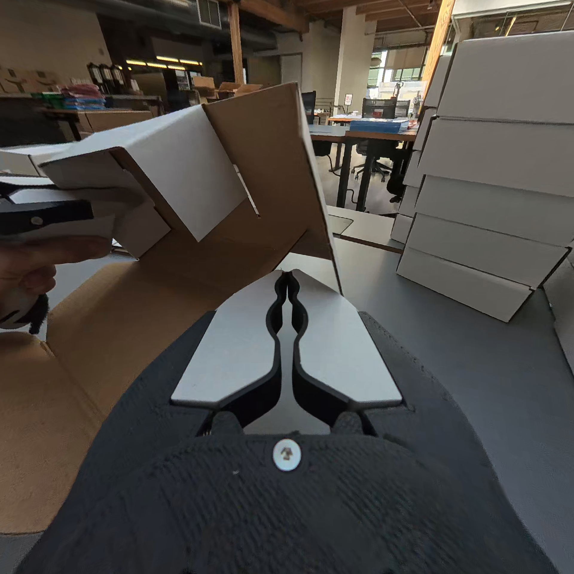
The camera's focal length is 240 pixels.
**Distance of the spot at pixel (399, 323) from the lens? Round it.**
31 centimeters

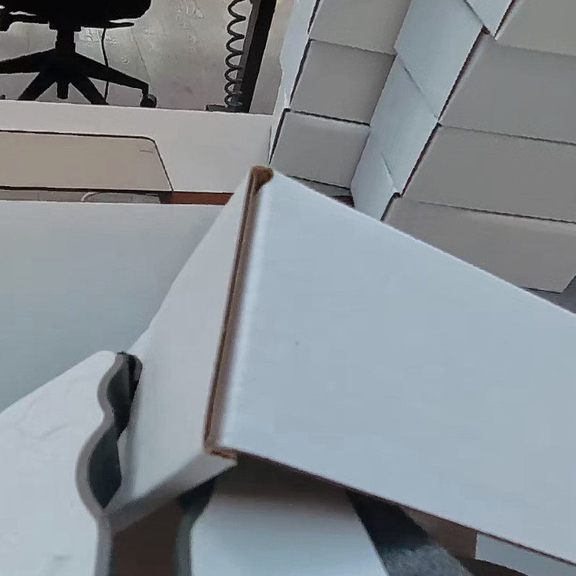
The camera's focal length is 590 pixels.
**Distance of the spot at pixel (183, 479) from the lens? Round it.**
8 centimeters

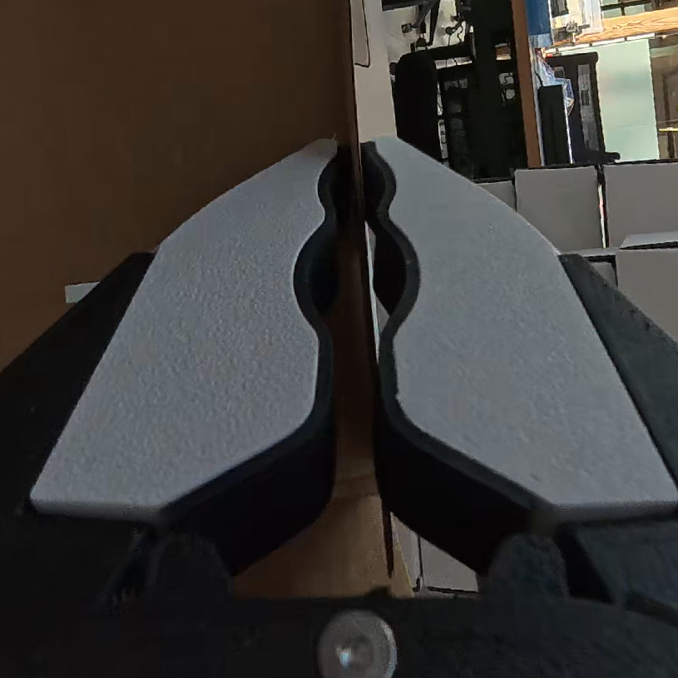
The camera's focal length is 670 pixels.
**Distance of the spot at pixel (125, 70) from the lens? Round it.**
14 centimeters

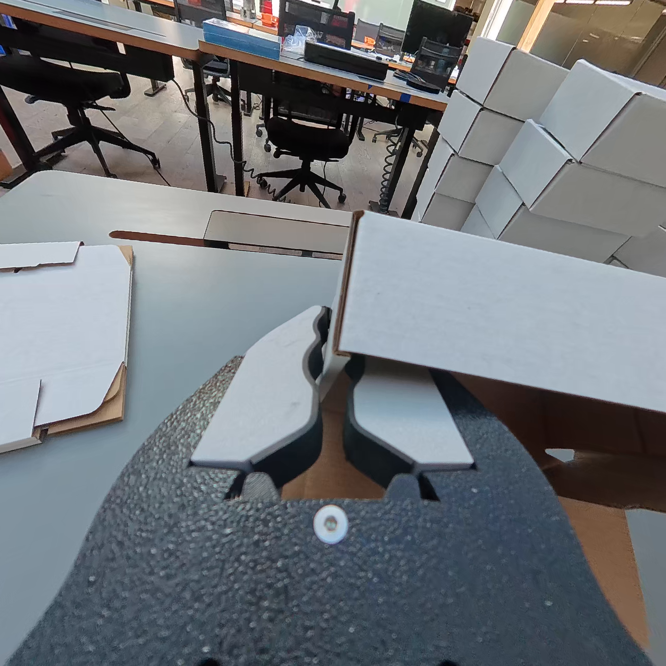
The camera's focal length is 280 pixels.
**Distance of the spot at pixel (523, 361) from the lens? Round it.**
8 centimeters

